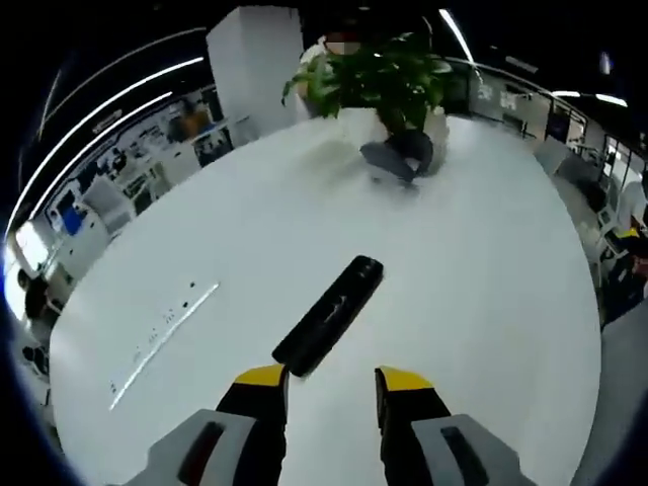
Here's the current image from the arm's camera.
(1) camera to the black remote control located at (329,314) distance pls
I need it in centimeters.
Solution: About 20.2cm
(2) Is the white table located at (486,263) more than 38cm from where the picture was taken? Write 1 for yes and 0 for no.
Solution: 0
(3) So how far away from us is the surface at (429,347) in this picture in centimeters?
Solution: About 17.6cm
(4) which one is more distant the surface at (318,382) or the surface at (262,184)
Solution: The surface at (262,184)
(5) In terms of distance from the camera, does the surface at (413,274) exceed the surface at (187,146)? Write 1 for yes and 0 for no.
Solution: 0
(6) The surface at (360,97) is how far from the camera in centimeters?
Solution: About 32.6cm
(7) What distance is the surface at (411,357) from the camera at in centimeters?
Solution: About 17.3cm
